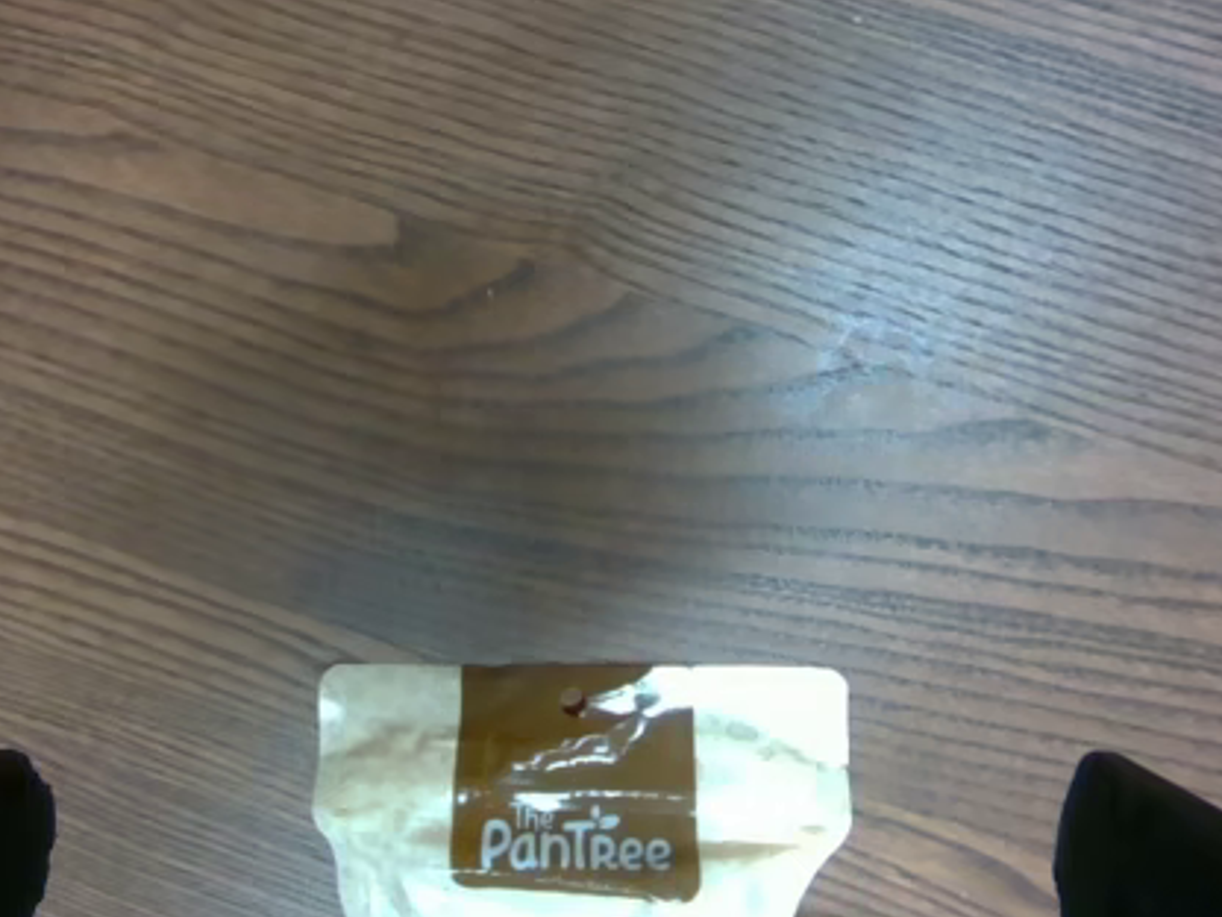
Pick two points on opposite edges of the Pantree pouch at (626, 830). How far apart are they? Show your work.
Real size ≈ 15.4 cm
Endpoints: (321, 830), (847, 830)
Apparent size = 847 − 321 = 526 px
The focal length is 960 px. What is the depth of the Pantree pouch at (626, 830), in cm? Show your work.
Depth = focal length × real size / apparent size = 960 × 15.4 / 526 = 28.1 cm
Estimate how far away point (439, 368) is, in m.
0.28
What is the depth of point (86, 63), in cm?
26.9
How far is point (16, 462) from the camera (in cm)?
29.3
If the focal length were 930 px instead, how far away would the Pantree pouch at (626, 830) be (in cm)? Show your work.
Depth = focal length × real size / apparent size = 930 × 15.4 / 526 = 27.2 cm
